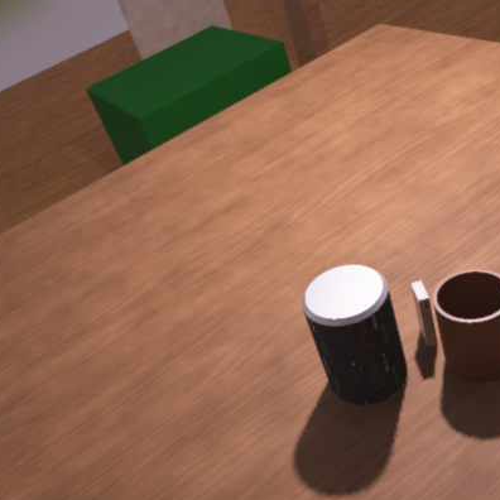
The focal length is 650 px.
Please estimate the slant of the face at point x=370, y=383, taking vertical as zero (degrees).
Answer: about 0 deg
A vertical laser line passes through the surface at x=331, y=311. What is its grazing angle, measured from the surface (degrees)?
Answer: about 89 deg
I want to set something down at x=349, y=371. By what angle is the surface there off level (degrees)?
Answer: about 90 deg
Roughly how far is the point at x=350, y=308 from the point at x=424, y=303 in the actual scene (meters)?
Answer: about 0.094 metres
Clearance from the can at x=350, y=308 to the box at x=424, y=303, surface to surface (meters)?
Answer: about 0.027 metres
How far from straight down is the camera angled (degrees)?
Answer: about 56 deg
